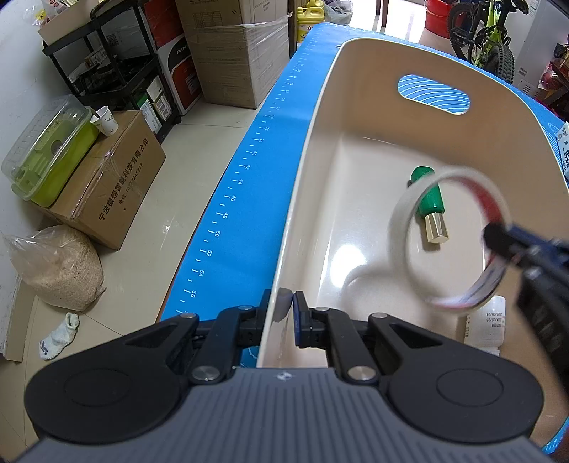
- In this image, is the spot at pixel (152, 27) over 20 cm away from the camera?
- Yes.
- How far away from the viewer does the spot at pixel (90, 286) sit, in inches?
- ~24.5 in.
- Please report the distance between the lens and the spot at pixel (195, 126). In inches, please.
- ~36.9 in.
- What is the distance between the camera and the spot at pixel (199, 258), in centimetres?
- ~22.8 cm.
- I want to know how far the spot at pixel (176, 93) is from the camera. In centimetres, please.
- ~86.3 cm.
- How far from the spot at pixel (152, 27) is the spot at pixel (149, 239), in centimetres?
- ~70.2 cm.
